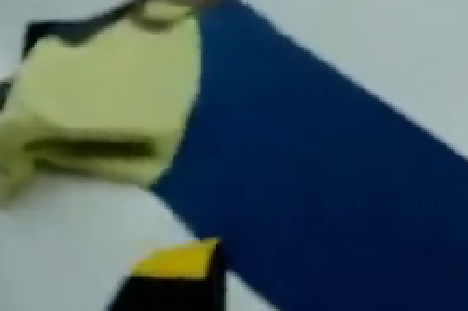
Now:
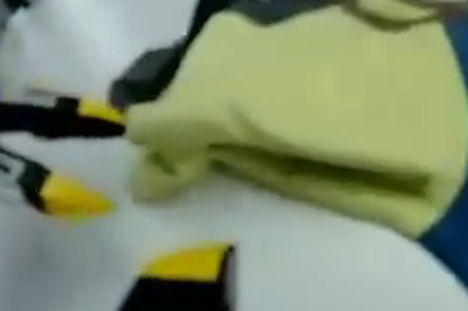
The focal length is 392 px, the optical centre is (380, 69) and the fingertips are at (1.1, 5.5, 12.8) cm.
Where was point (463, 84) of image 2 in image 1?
[199, 64]
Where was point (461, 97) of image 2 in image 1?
[195, 74]
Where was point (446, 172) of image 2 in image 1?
[170, 134]
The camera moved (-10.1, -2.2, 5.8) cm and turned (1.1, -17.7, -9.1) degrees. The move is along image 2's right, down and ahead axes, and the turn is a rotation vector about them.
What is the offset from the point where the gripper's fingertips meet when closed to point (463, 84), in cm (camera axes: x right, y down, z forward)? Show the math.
In image 1: (199, 64)
Lens distortion: too large to triangulate
Estimated depth ~ 25.5 cm
Right of the camera = (x - centre x) * depth / focal length = (463 - 380) * 25.5 / 392 = 5.4 cm
Down from the camera = (y - centre y) * depth / focal length = (84 - 69) * 25.5 / 392 = 1.0 cm
From the fingertips = (right, down, depth) - fingertips = (5.4, 1.0, 25.5) - (1.1, 5.5, 12.8) = (4.3, -4.5, 12.7) cm
Between the fingers? no
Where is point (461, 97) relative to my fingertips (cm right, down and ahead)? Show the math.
In image 1: (195, 74)
Lens distortion: too large to triangulate
Estimated depth ~ 24.4 cm
Right of the camera = (x - centre x) * depth / focal length = (461 - 380) * 24.4 / 392 = 5.0 cm
Down from the camera = (y - centre y) * depth / focal length = (97 - 69) * 24.4 / 392 = 1.7 cm
From the fingertips = (right, down, depth) - fingertips = (5.0, 1.7, 24.4) - (1.1, 5.5, 12.8) = (3.9, -3.8, 11.6) cm
Between the fingers? no
